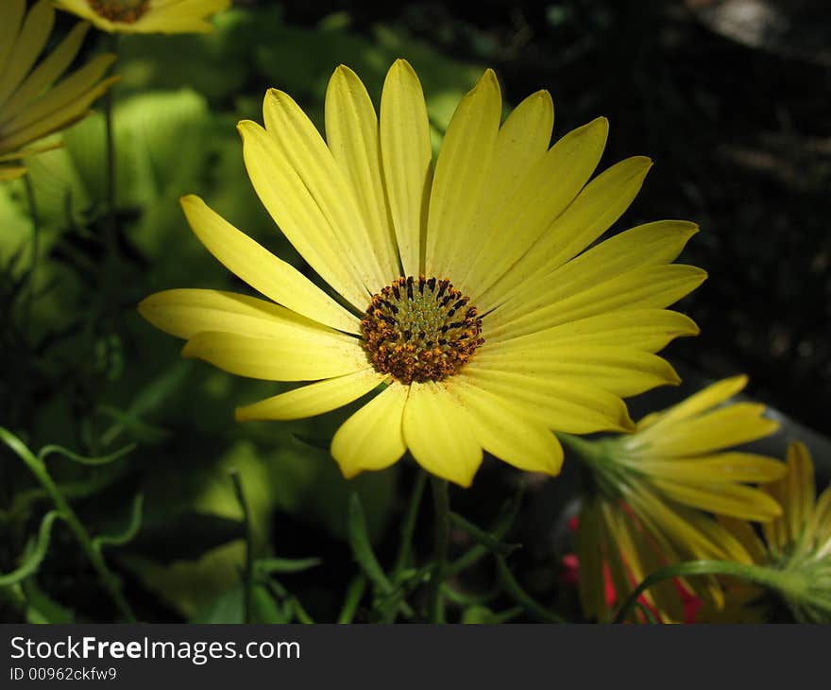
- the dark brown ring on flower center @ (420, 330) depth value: 20.2cm.
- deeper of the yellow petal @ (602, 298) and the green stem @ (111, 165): The green stem.
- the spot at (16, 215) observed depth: 32.3cm.
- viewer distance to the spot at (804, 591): 19.7cm.
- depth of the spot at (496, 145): 18.5cm.
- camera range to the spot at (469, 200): 19.1cm.
